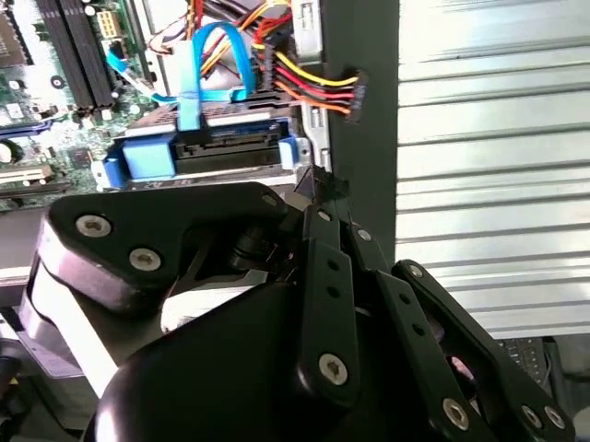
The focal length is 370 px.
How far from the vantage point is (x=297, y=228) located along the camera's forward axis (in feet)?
0.389

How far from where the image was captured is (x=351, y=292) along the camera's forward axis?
0.287 feet

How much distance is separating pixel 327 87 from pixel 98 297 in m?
0.147

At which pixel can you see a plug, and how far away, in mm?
[355,91], 171 mm

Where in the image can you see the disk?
[222,146]

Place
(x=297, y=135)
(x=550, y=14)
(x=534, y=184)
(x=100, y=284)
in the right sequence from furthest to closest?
(x=534, y=184) → (x=550, y=14) → (x=297, y=135) → (x=100, y=284)

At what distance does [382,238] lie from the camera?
0.744ft

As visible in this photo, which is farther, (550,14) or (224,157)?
(550,14)

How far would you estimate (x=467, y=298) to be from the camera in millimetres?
478

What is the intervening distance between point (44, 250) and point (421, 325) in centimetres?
8.3

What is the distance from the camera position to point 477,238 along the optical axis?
0.435 m

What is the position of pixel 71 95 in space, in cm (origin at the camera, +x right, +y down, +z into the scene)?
(-20.7, -11.6, 33.7)

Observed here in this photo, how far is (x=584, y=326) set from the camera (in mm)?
503

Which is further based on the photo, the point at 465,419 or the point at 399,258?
the point at 399,258

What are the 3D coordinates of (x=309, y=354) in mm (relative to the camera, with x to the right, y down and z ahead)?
(3, 24, 65)

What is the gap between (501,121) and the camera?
0.366m

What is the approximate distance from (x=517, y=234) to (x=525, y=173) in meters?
0.079

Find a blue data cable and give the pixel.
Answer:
(207,54)

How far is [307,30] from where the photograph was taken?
175mm

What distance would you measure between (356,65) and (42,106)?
0.316 meters
